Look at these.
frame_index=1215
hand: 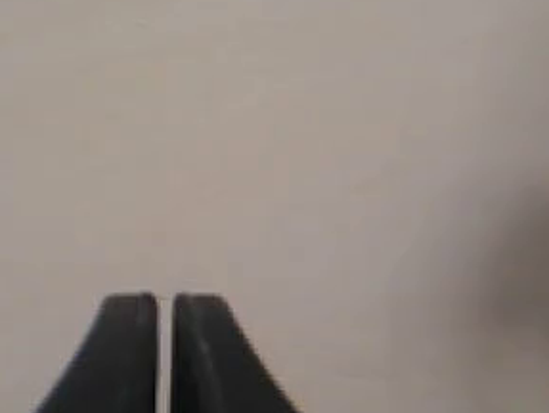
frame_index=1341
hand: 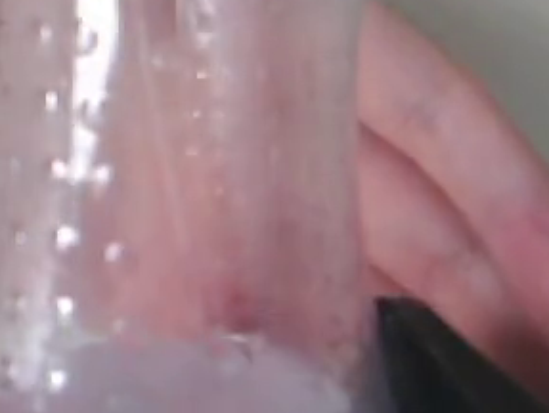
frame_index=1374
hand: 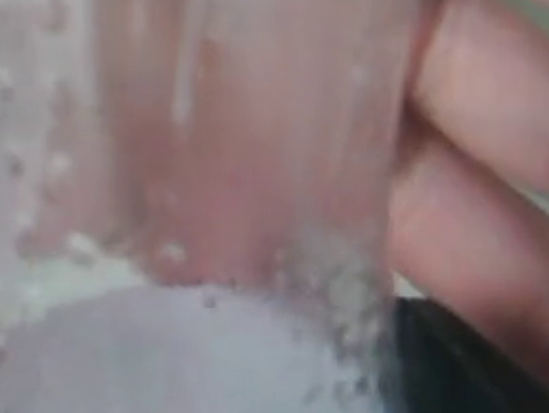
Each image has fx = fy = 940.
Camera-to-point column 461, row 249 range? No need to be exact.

The image puts point column 461, row 249 at a depth of 13 cm.

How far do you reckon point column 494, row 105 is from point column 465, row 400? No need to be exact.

Point column 465, row 400 lies at a distance from point column 494, row 105 of about 4 cm.

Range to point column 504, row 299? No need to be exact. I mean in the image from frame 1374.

Relative to the camera, point column 504, row 299 sits at a depth of 13 cm.

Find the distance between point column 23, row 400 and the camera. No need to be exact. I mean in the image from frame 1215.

Point column 23, row 400 sits 37 cm from the camera.

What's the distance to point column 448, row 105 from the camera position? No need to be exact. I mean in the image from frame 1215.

Along the camera's viewing axis, point column 448, row 105 is 37 cm out.

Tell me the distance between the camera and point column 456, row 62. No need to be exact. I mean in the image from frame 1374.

Relative to the camera, point column 456, row 62 sits at a depth of 12 cm.

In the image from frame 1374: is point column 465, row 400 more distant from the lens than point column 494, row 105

No

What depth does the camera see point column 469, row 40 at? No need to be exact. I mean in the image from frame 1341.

Point column 469, row 40 sits 21 cm from the camera.

